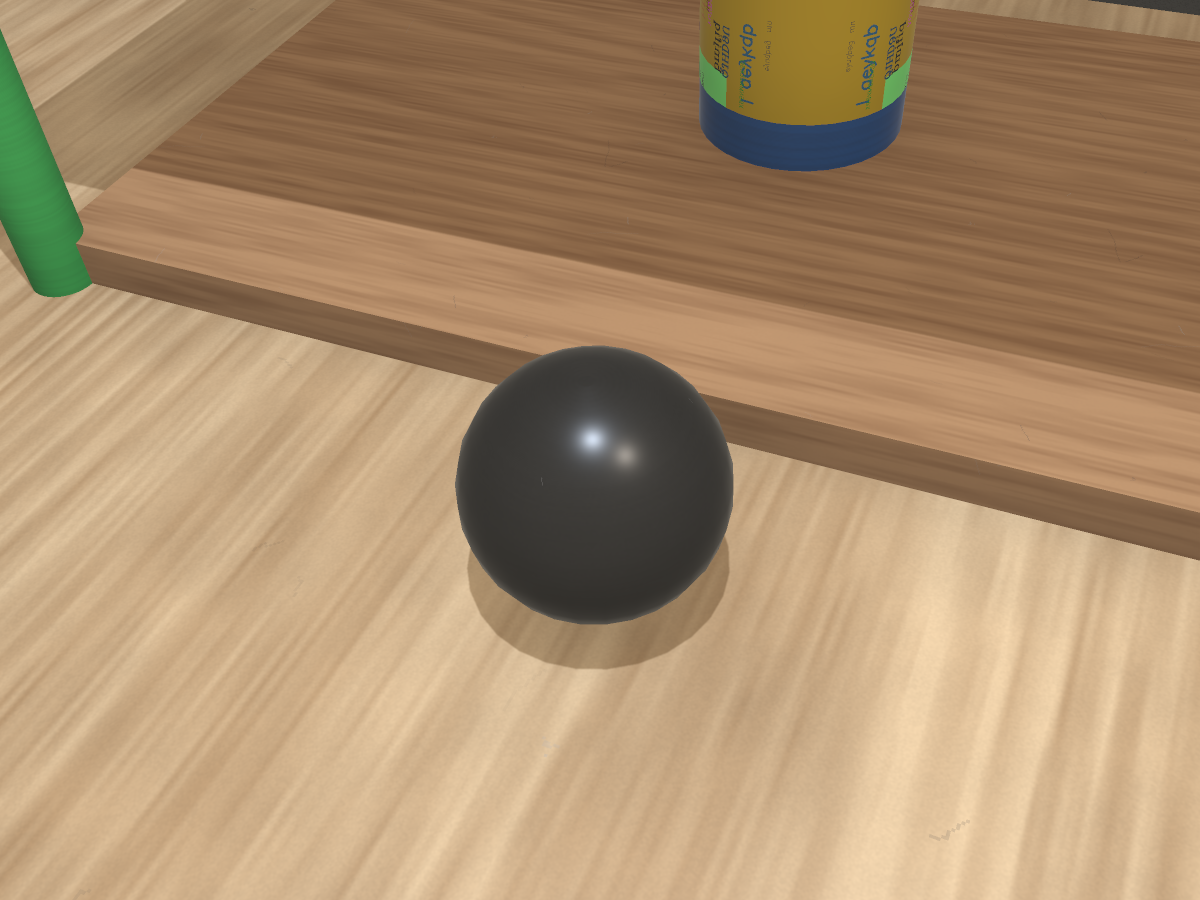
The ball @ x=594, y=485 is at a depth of 9 in.
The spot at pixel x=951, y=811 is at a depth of 9 in.
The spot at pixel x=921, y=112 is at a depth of 15 in.
